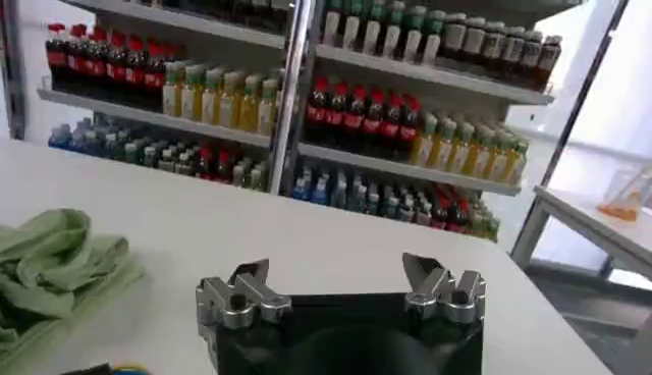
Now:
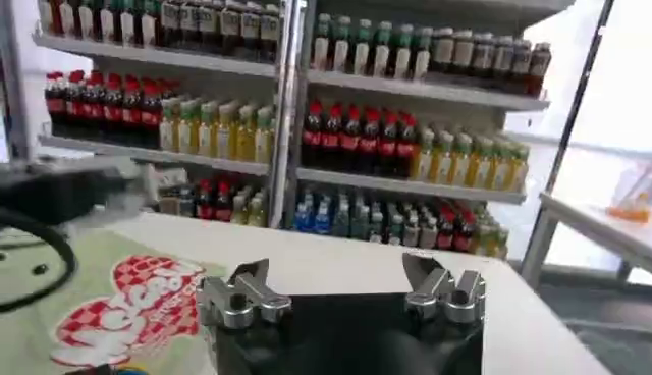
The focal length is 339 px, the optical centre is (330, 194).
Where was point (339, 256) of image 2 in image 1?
[338, 226]
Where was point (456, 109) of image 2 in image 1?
[461, 97]
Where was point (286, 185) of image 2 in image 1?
[286, 159]
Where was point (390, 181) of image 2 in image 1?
[390, 164]
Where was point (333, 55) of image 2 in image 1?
[343, 31]
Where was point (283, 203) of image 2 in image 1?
[282, 176]
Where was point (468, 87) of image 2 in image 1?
[475, 75]
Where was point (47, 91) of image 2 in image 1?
[48, 43]
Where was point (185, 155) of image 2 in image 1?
[187, 121]
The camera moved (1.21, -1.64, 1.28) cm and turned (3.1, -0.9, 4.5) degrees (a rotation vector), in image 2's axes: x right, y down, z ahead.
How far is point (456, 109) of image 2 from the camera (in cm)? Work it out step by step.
Same point in image 1: (461, 97)
Lens distortion: small
Corrected for the turn = (461, 97) rotated by (-3.1, 0.9, -4.5) degrees = (458, 106)
Shift in y = 106 − 109 = -3 px, too small to triangulate
Estimated depth ≈ 155.7 cm
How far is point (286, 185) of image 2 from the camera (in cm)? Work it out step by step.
Same point in image 1: (286, 159)
Lens distortion: small
Corrected for the turn = (286, 159) rotated by (-3.1, 0.9, -4.5) degrees = (290, 181)
Shift in x = 290 − 286 = 4 px, too small to triangulate
Estimated depth ≈ 126.7 cm
